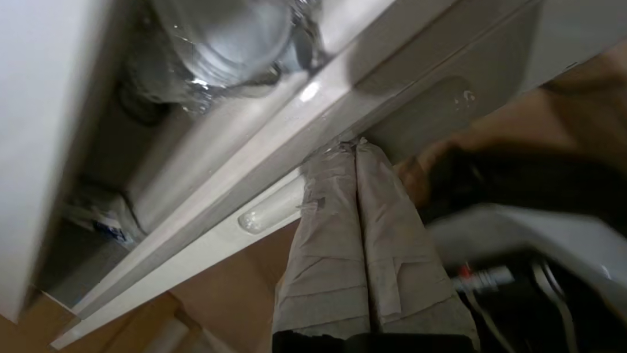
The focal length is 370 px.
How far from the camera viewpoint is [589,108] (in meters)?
0.640

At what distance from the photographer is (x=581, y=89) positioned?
626 mm

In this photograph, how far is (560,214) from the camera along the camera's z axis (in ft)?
1.628

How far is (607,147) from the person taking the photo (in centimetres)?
66.5

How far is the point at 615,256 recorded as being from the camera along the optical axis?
1.626 feet

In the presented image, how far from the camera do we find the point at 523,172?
1.843 feet

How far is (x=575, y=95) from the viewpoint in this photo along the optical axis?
635 mm

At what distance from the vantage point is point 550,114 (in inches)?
26.21

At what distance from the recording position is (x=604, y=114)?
63.8 centimetres
